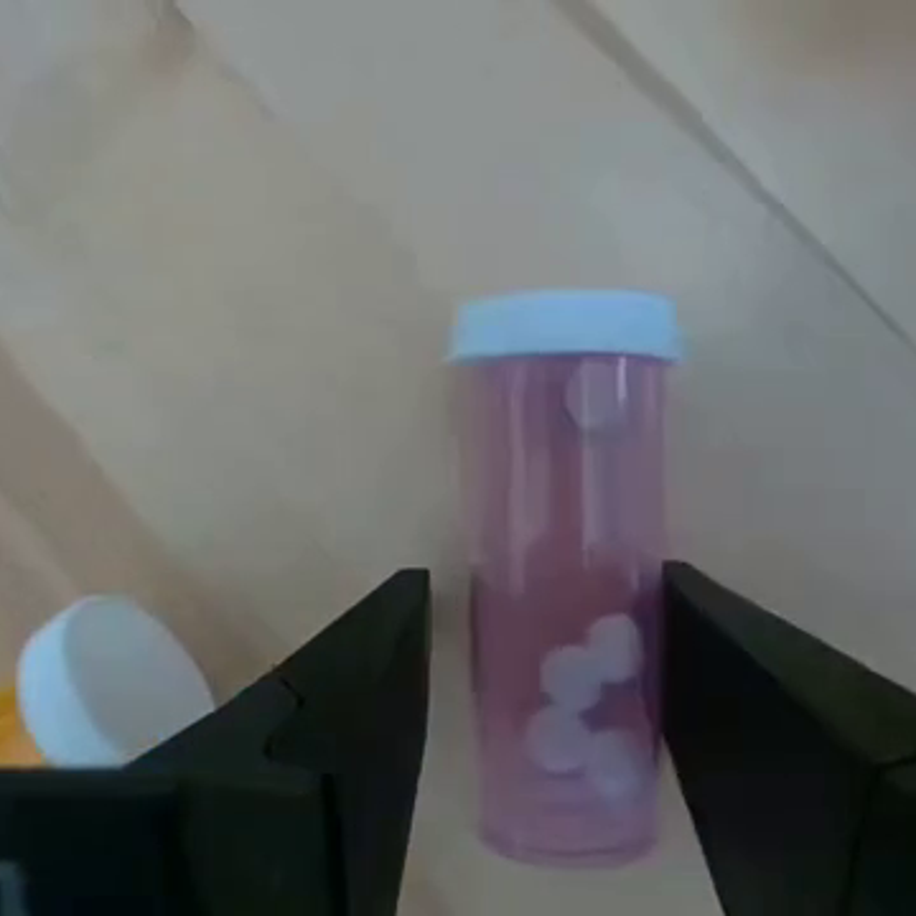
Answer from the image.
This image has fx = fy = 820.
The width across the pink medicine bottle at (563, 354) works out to 22 mm.
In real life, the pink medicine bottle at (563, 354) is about 64 mm long.
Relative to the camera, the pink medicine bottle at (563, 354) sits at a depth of 90 mm.
